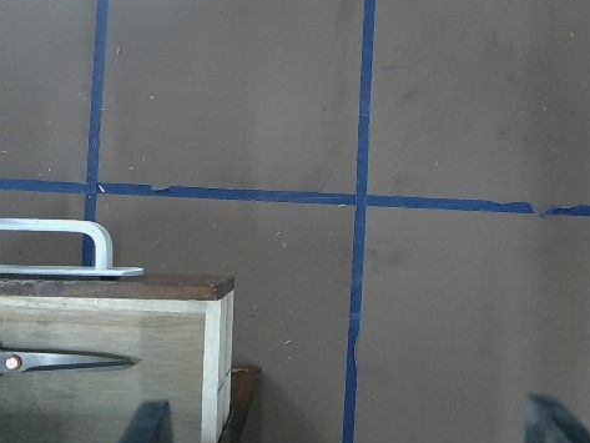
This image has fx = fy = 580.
The spot at x=575, y=97: less than 30 centimeters from camera?
No

Now determine: the spot at x=16, y=14 or the spot at x=56, y=417, which is farther from the camera? Answer in a sentence.
The spot at x=16, y=14 is deeper.

Give an estimate of the distance between the spot at x=575, y=374 and the spot at x=200, y=337. I need it in cm. Round it. Tell me briefly.
About 35 centimeters apart.

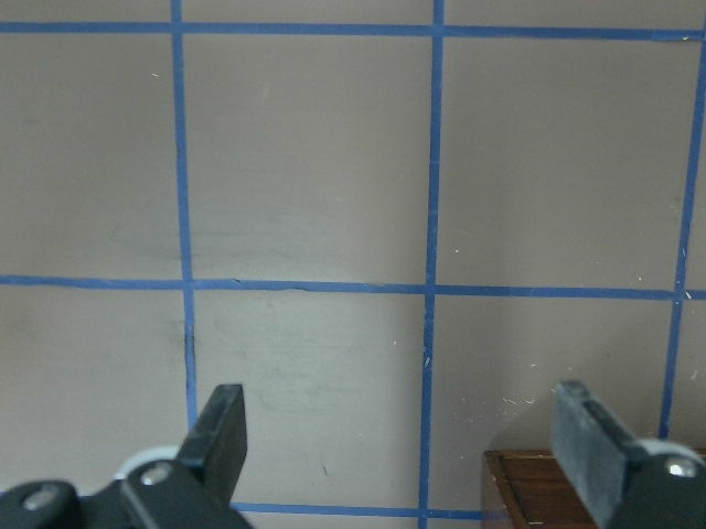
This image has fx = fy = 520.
The spot at x=25, y=61: less than 30 centimeters from camera?
No

Give an estimate of the distance between the spot at x=46, y=337 and the spot at x=67, y=278. I need it in cm. Round it. Tell me briefly.
About 7 centimeters apart.

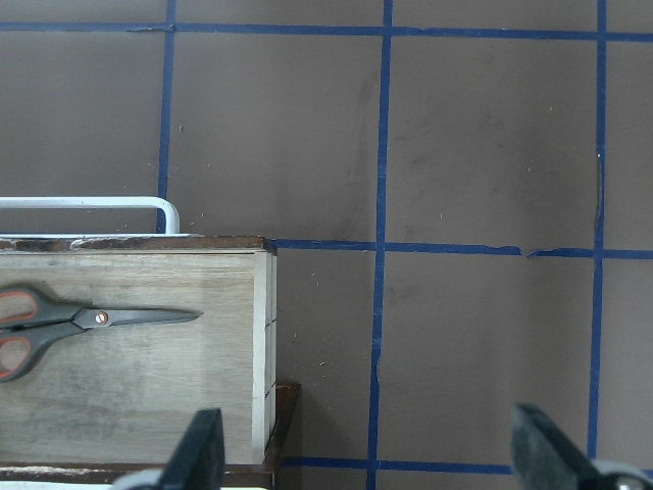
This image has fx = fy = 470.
The spot at x=575, y=252: less than 80 centimeters from camera?
Yes

Give an estimate of the distance between the spot at x=575, y=252 and the spot at x=67, y=365. I need it in cm. Round it. Tell me briefly.
About 51 centimeters apart.

